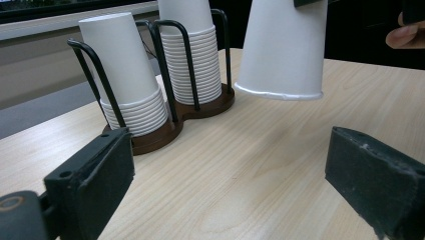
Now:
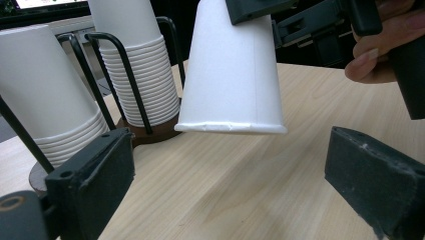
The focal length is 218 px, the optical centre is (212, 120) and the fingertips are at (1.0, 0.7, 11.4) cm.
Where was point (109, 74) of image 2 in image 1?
[166, 56]
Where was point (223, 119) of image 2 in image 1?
[278, 90]
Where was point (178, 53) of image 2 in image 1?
[227, 41]
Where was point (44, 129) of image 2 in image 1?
[124, 97]
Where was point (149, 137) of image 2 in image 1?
[197, 113]
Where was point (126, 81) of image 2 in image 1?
[183, 63]
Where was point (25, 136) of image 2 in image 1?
[113, 100]
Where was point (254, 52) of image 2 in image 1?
[310, 31]
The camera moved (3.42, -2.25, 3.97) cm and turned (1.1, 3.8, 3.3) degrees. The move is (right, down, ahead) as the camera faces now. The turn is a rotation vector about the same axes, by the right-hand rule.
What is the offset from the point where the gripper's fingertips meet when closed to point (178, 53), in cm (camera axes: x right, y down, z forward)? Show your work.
Same point in image 1: (227, 41)
Lens distortion: small
Without the rotation = (227, 41) rotated by (-1.1, -3.8, -3.3) degrees = (208, 46)
Disparity in x = 208 - 178 = 30 px
Pixels from centre = 208 - 212 = -4 px
Depth = (focal length * move right - pixels from centre * move ahead) / disparity = (218 * 3.42 - (-4) * 3.97) / 30 = (745.56 - (-15.88)) / 30 = 761.44 / 30 = 25.4 cm
Right of the camera = (x - centre x) * depth / focal length = (178 - 212) * 25.4 / 218 = -4.0 cm
Down from the camera = (y - centre y) * depth / focal length = (53 - 120) * 25.4 / 218 = -7.8 cm
Offset = (right, down, depth) - fingertips = (-4.0, -7.8, 25.4) - (1.0, 0.7, 11.4) = (-5.0, -8.5, 14.0) cm
Would the fingertips close on that exact spot? no
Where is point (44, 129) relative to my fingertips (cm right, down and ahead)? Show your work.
Same point in image 1: (124, 97)
Lens distortion: small
Without the rotation = (124, 97) rotated by (-1.1, -3.8, -3.3) degrees = (106, 106)
Disparity in x = 106 - 44 = 62 px
Pixels from centre = 106 - 212 = -106 px
Depth = (focal length * move right - pixels from centre * move ahead) / disparity = (218 * 3.42 - (-106) * 3.97) / 62 = (745.56 - (-420.82)) / 62 = 1166.38 / 62 = 18.8 cm
Right of the camera = (x - centre x) * depth / focal length = (44 - 212) * 18.8 / 218 = -14.5 cm
Down from the camera = (y - centre y) * depth / focal length = (129 - 120) * 18.8 / 218 = 0.8 cm
Offset = (right, down, depth) - fingertips = (-14.5, 0.8, 18.8) - (1.0, 0.7, 11.4) = (-15.5, 0.1, 7.4) cm
Would the fingertips close on that exact spot? no
